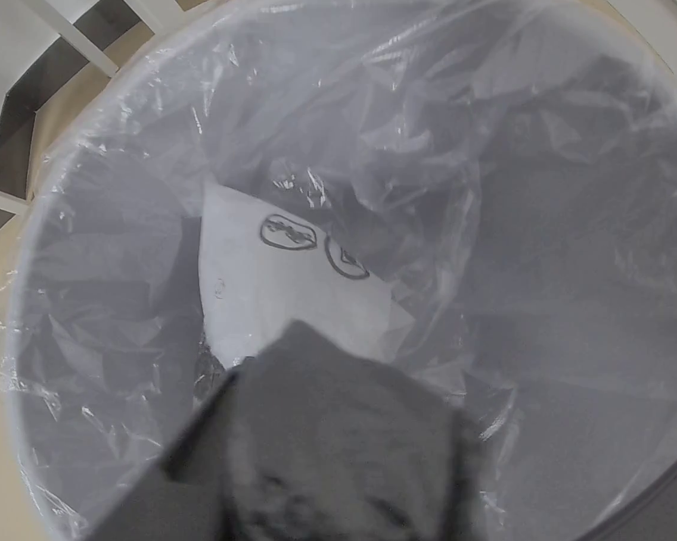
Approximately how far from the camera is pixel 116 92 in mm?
75

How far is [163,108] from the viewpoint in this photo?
0.088 metres

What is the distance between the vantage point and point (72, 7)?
0.307 m

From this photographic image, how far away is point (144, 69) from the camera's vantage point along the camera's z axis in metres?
0.073

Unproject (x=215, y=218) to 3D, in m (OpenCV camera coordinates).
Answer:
(-0.050, -0.020, 0.117)

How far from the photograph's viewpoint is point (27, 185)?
0.424 metres

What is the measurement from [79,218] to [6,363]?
63 millimetres

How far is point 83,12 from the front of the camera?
1.085 ft

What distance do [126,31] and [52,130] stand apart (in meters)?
0.277

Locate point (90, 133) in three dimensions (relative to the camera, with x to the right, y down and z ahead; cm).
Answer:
(-8.5, -4.5, 7.7)

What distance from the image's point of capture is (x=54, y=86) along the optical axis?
1.403 ft

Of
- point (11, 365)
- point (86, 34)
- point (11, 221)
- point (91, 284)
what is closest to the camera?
point (11, 365)

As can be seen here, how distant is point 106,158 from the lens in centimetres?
8.7

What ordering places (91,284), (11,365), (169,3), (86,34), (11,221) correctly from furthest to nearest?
1. (11,221)
2. (86,34)
3. (169,3)
4. (91,284)
5. (11,365)

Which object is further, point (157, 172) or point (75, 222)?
point (157, 172)

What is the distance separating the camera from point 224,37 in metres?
0.077

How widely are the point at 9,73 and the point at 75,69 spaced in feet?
0.536

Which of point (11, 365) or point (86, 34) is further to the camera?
point (86, 34)

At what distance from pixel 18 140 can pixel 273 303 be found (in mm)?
792

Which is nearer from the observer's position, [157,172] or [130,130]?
[130,130]

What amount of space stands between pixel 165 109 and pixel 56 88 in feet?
2.499

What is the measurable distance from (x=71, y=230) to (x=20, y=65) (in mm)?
746

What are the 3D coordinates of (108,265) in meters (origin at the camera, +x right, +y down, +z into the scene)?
(-0.099, 0.002, 0.111)
